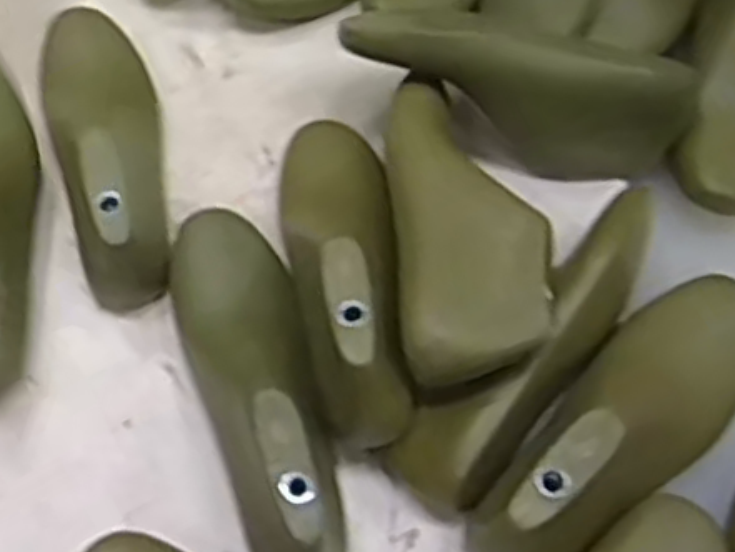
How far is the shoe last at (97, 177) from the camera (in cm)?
69.2
